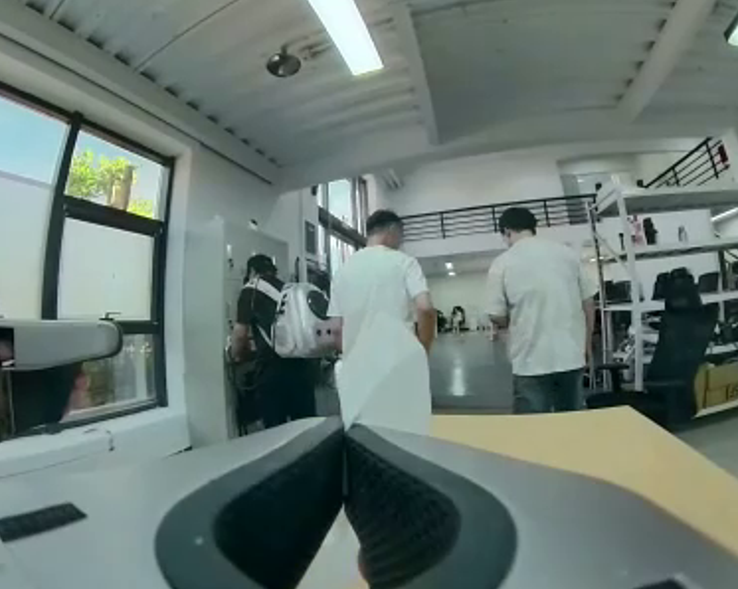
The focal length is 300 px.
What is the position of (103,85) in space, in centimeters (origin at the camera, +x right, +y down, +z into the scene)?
(-173.5, -135.4, 128.5)

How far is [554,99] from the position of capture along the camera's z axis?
204.7cm

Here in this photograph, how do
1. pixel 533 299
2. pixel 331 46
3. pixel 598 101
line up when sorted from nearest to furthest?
pixel 533 299 → pixel 331 46 → pixel 598 101

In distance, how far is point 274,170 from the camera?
3025mm

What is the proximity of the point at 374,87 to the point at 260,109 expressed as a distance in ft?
3.13

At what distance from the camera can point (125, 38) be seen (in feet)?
3.71

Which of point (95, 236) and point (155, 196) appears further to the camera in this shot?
point (155, 196)

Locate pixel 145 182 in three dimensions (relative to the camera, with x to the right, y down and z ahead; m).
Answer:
(-1.845, -0.909, 2.015)

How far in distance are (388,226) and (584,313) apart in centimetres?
109.4

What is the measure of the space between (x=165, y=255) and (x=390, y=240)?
190.1 cm

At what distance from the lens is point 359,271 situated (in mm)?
1356

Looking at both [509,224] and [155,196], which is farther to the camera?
[155,196]

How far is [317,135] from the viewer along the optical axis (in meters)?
2.56

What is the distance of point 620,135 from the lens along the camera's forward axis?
2.06 m

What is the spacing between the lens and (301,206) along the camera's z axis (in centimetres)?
369.0

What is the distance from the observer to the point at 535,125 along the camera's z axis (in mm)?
2272

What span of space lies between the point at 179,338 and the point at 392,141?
253.9cm
